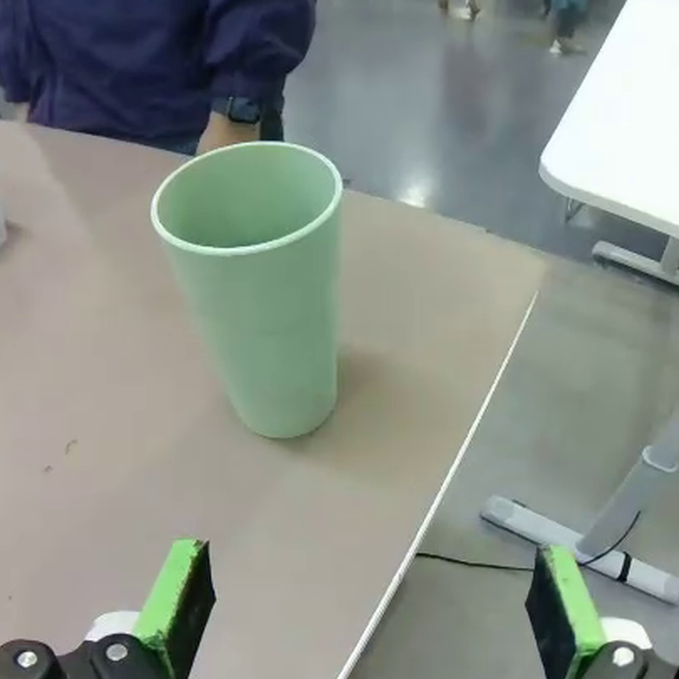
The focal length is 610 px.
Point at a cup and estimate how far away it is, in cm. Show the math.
Location: (245, 218)
Edge pixels: (181, 288), (337, 292)
Size in pixels = √((337 − 181)² + (292 − 288)²) = 156 px
Actual size ≈ 7.4 cm
Distance = focal length × actual size / size in pixels = 610 × 7.4 / 156 = 28.9 cm
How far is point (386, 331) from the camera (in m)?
0.417
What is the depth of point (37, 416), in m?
0.385
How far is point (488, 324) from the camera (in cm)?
41.6
